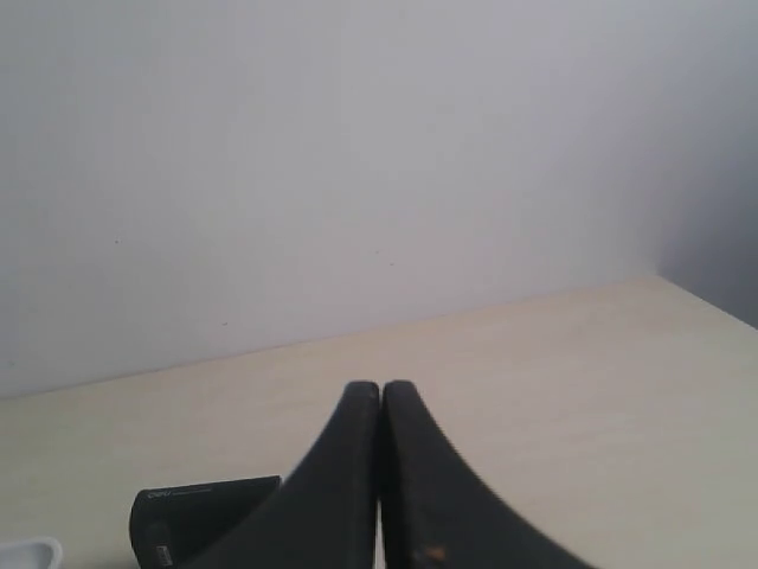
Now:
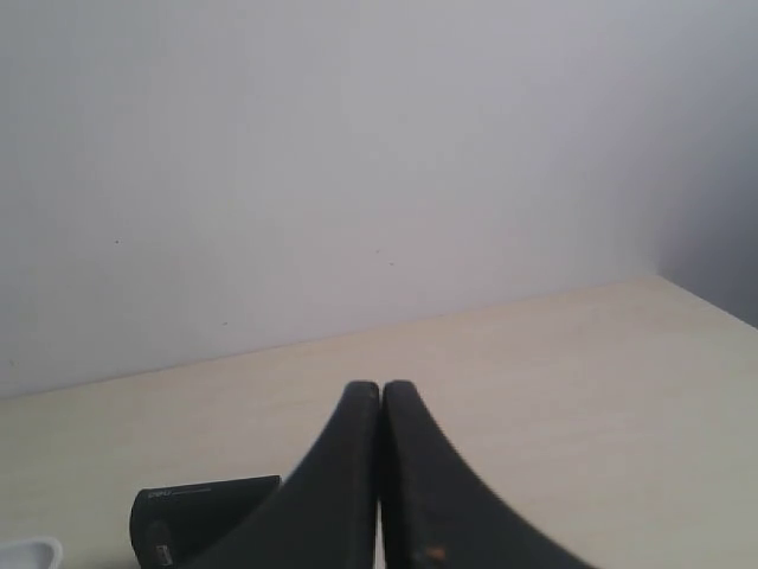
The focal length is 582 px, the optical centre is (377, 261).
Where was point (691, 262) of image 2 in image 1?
[690, 263]
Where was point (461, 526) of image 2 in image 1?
on the gripper
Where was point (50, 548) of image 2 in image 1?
[50, 548]
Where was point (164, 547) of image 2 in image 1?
[163, 547]
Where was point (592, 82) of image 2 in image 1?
[592, 83]
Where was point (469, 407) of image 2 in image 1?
[469, 407]
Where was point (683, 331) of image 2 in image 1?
[683, 331]
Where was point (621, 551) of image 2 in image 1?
[621, 552]
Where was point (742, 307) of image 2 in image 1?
[741, 308]
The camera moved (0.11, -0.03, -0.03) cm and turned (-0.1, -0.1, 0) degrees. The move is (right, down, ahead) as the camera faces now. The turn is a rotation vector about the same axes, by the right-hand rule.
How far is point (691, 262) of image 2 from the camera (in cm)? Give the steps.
Match in image 1: (690, 263)
Lens distortion: small
Without the rotation = (690, 263) rotated by (0.1, 0.1, 0) degrees = (691, 262)
Parallax in x = 691 - 691 = 0 px, too small to triangulate
Estimated depth ≈ 74.4 cm
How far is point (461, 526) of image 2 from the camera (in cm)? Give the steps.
Match in image 1: it moves with the camera, so can't triangulate
Estimated depth ≈ 6.9 cm
